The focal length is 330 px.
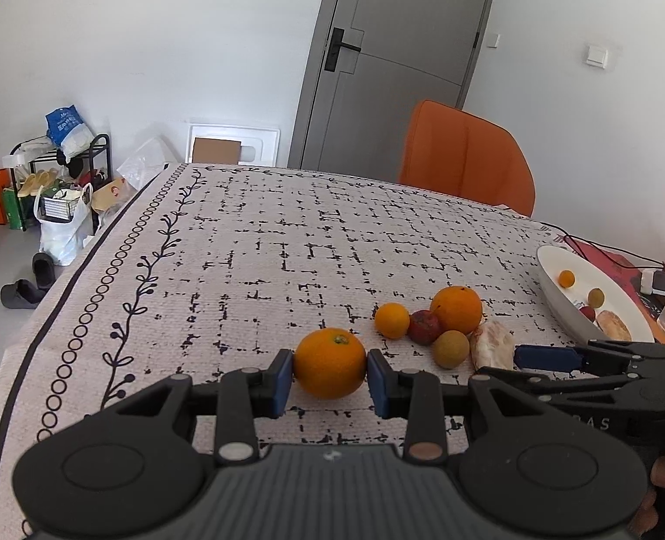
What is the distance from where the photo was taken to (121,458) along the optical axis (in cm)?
4.7

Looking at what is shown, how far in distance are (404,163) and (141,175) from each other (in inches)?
48.36

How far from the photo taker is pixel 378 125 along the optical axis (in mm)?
1600

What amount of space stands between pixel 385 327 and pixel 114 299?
0.630 feet

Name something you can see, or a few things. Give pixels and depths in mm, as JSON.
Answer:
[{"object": "orange chair", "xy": [465, 156], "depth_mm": 803}, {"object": "rack", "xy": [99, 146], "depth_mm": 1279}, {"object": "plate", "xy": [552, 261], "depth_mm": 358}]

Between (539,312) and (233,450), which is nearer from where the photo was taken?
(233,450)

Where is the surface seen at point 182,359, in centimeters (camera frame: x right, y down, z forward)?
(-8.7, 5.1, 16.9)

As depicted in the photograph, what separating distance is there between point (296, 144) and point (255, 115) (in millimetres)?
263

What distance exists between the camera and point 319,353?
0.141 m

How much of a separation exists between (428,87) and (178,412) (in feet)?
6.053

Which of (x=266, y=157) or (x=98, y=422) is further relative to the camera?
(x=266, y=157)

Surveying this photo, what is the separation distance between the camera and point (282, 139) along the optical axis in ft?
5.147

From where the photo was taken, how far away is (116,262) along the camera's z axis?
219mm

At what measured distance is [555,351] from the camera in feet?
0.613

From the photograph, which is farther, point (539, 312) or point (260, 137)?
point (260, 137)

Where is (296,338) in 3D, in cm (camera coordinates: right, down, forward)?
(-2.3, 4.4, 20.4)

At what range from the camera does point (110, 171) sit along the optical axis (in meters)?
1.420

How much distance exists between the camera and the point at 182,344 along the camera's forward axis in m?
0.177
